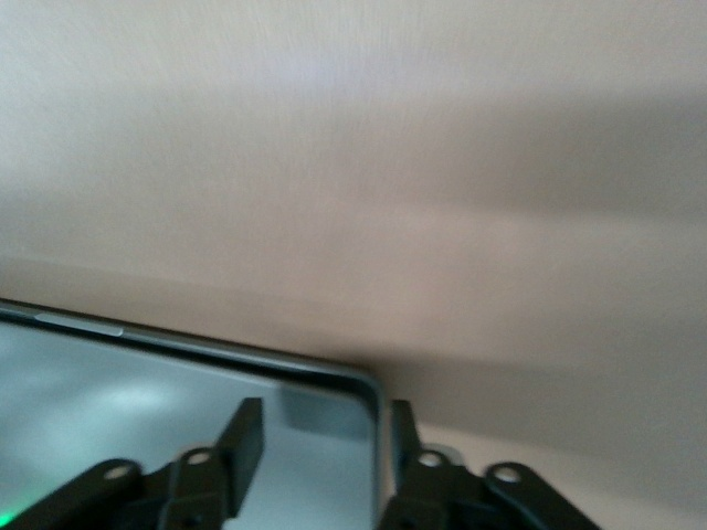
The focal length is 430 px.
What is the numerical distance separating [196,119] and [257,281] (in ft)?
0.218

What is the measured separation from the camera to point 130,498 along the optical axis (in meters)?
0.103

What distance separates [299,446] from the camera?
0.642 feet

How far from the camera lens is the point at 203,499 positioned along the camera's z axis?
0.302ft

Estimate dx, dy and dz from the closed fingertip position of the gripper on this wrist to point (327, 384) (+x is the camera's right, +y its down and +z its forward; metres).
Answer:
(-0.001, -0.010, 0.016)

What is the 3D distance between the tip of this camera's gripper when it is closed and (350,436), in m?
0.025

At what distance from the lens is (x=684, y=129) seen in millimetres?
118

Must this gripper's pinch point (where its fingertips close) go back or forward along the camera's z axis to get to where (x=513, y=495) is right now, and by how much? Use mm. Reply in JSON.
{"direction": "back", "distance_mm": 65}

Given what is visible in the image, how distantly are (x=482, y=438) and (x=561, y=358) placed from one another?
49mm

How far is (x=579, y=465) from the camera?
167mm

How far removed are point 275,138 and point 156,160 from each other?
0.054 m

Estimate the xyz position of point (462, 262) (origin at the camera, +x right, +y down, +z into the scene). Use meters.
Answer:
(0.037, -0.002, 0.150)

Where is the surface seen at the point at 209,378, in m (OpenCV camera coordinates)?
(-0.068, 0.051, 0.196)

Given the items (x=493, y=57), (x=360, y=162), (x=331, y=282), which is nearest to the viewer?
(x=493, y=57)

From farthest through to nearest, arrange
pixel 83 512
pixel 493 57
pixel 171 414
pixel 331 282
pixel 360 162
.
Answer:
pixel 171 414
pixel 331 282
pixel 360 162
pixel 493 57
pixel 83 512

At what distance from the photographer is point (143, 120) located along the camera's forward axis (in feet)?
0.542

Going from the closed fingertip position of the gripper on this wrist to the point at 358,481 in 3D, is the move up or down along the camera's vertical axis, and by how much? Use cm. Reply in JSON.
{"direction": "down", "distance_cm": 3.9}

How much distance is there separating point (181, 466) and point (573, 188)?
138mm

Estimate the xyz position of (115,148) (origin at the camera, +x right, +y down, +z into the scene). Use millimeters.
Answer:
(-99, -48, 174)

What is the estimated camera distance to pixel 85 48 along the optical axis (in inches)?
6.32

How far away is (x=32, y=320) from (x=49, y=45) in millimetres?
136

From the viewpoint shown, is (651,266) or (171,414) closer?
(651,266)

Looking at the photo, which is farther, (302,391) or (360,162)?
(302,391)

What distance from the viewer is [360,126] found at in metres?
0.143

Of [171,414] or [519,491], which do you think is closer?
[519,491]

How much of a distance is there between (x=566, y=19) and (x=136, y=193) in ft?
0.548

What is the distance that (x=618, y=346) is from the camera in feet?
0.478
